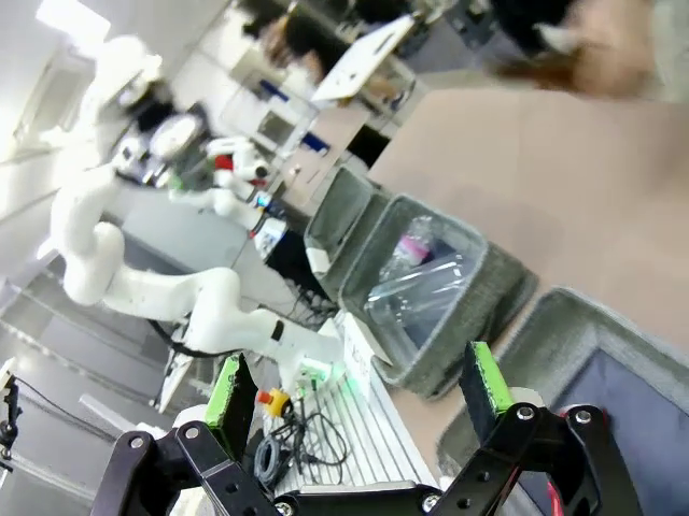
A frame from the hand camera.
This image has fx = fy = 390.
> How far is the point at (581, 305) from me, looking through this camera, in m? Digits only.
0.314
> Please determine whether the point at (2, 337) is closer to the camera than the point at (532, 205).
No
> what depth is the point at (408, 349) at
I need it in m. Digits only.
0.619
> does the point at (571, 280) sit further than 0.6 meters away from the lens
No
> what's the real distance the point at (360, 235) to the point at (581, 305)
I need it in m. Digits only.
0.559
